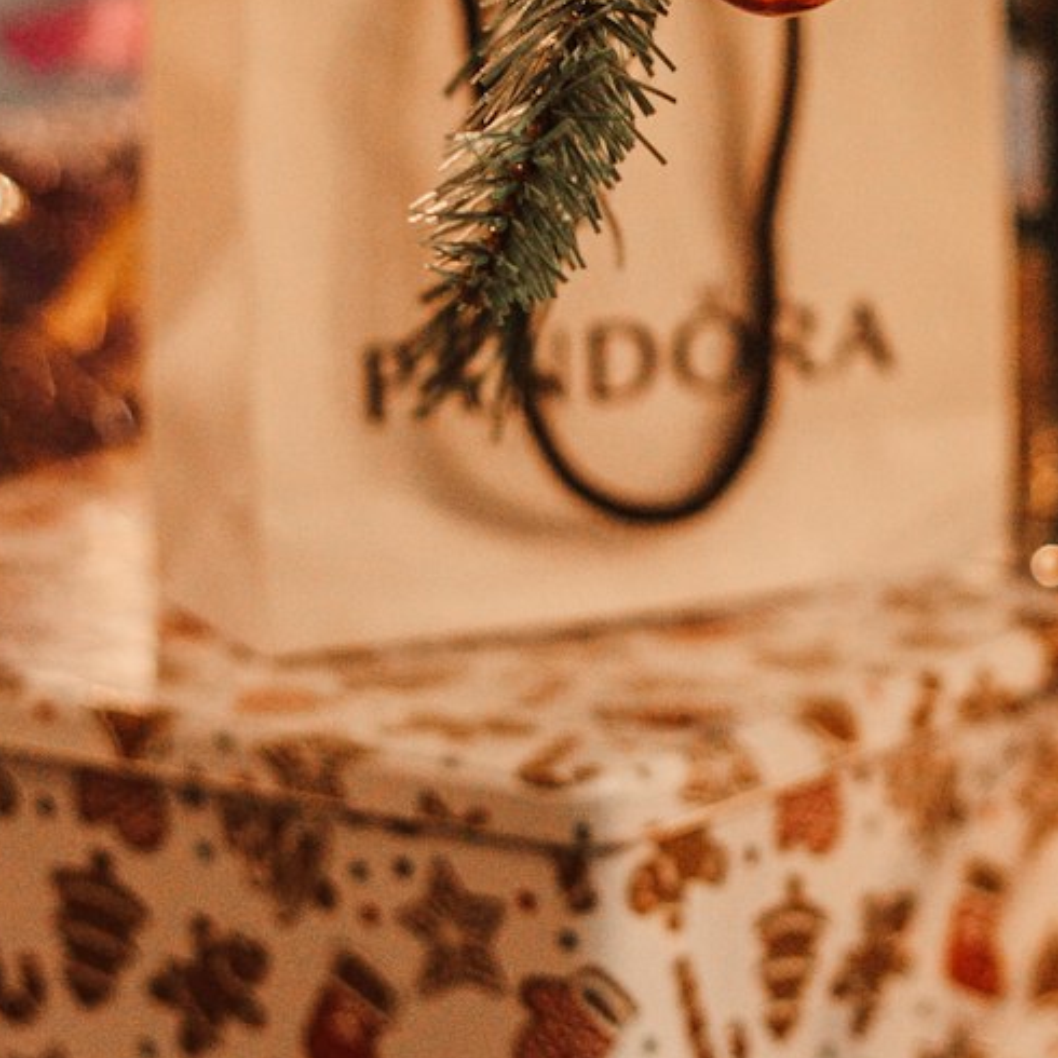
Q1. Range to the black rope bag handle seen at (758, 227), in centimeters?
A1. 103.0 centimeters

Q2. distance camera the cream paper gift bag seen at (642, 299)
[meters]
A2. 1.034 meters

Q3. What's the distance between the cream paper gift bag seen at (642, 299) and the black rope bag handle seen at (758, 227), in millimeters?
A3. 32 millimeters

